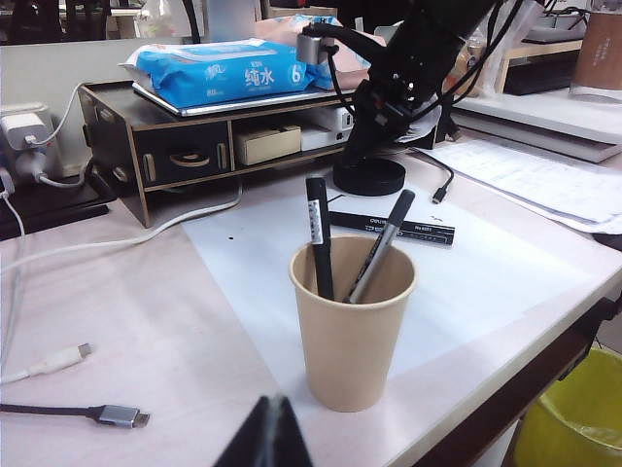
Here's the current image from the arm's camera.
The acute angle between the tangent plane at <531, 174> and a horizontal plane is 1°.
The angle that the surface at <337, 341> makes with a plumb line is 7°.
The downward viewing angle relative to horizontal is 30°.
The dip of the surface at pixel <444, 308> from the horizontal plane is 1°.
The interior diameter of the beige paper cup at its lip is 6.8 cm.
